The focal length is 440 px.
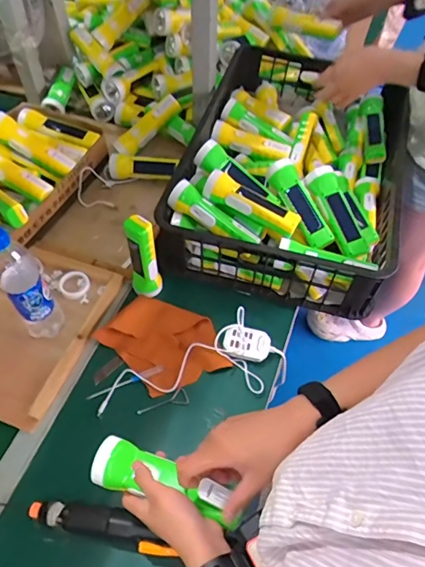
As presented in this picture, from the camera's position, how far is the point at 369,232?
2.737ft

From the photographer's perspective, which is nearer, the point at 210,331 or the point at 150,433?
the point at 150,433

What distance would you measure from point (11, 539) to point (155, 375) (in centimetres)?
29.2

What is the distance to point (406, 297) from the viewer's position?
4.725ft

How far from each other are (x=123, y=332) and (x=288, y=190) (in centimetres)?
38.3

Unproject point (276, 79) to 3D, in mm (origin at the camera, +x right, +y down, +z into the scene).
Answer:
(165, -526, 1162)

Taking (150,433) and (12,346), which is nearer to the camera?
(150,433)

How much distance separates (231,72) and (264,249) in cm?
50.4

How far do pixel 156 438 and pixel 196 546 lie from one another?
279 mm

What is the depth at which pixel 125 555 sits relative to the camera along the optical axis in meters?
0.572

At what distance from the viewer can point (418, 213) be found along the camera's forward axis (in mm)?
1004

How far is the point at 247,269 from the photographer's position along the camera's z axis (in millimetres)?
788

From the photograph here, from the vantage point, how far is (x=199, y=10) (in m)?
0.841

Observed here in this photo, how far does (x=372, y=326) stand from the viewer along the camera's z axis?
1696 mm

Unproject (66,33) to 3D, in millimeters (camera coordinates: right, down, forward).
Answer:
(-368, -625, 1130)

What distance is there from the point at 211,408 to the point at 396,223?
44.5cm

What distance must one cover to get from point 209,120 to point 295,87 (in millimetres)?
346

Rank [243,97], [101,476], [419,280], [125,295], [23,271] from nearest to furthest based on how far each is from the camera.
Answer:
[101,476], [23,271], [125,295], [243,97], [419,280]

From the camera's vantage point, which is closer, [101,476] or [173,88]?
[101,476]

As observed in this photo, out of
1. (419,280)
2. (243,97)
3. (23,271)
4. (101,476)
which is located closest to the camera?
(101,476)

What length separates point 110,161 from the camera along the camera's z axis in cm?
98.0

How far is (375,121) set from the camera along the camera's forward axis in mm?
1080

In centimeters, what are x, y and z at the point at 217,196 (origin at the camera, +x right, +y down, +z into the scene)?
(0.9, -14.8, 76.5)
